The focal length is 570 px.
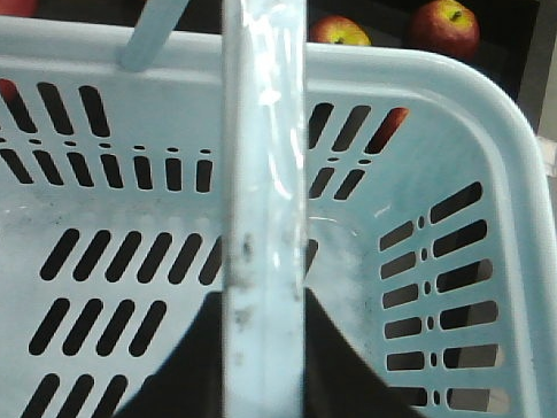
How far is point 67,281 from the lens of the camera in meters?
0.32

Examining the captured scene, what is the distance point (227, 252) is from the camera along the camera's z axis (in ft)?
0.30

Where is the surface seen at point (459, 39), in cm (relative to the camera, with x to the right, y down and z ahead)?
(17.9, -16.7, 56.1)

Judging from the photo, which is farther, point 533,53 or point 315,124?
point 533,53

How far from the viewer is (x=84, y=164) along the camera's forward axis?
0.31 m

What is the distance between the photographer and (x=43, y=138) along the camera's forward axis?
0.27 m

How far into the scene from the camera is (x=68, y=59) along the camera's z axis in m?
0.22

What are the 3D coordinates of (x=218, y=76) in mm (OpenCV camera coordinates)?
(-24, -54, 230)

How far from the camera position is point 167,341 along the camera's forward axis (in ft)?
1.06

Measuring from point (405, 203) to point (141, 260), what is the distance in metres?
0.15

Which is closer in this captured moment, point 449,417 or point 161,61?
point 161,61

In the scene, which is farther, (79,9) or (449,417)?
(79,9)

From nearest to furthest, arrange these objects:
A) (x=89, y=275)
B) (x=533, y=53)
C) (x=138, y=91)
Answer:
(x=138, y=91) < (x=89, y=275) < (x=533, y=53)

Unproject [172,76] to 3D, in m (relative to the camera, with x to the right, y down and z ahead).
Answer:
(-0.042, -0.053, 0.225)

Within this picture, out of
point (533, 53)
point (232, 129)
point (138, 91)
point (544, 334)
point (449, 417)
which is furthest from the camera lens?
point (533, 53)

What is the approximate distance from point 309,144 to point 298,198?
191mm

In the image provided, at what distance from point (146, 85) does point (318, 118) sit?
0.271 feet

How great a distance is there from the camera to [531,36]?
57.8cm

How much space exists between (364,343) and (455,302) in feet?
0.29

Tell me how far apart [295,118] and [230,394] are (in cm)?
4.7

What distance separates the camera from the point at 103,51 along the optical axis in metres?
0.21

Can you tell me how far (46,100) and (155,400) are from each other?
0.21 m

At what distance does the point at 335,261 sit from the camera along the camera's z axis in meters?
0.35
